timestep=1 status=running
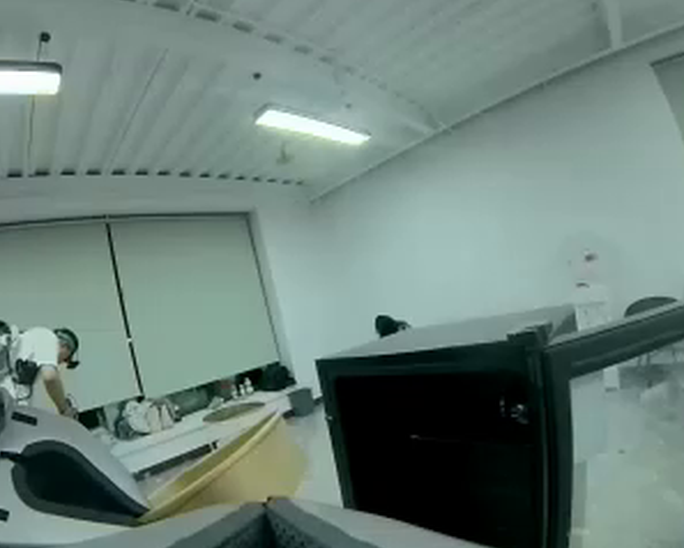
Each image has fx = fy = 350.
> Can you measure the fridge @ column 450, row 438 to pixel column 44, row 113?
Roughly 3.24m.
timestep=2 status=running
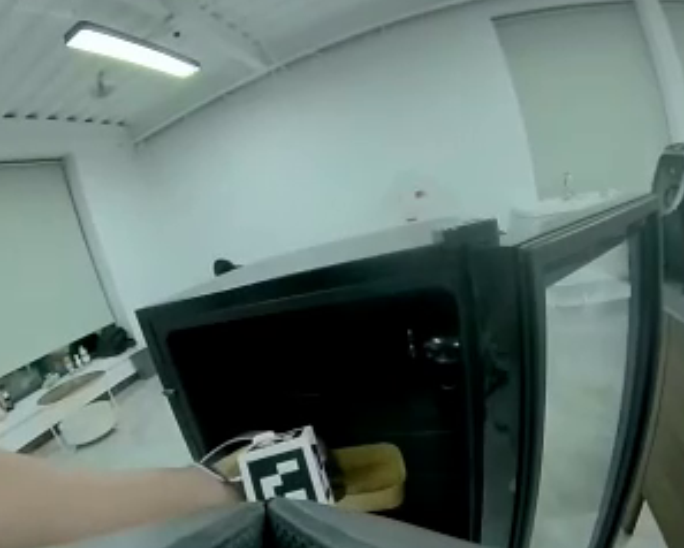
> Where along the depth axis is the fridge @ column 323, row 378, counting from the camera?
Roughly 0.42m.
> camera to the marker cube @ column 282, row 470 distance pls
Roughly 0.25m.
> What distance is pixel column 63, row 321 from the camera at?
Roughly 2.84m.
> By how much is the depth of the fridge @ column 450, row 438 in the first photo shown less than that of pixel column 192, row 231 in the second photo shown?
3.57m.
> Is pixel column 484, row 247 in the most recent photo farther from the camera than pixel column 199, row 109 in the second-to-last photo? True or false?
False.
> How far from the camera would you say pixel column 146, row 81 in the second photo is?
Roughly 3.16m.
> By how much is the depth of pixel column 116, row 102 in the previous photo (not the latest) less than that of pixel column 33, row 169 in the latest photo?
0.47m.
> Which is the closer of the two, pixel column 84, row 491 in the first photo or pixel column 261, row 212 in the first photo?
Pixel column 84, row 491 in the first photo.
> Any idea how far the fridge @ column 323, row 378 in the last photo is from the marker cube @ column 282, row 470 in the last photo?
Roughly 0.18m.
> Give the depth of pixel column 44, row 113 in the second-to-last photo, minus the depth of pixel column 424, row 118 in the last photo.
-1.37m.
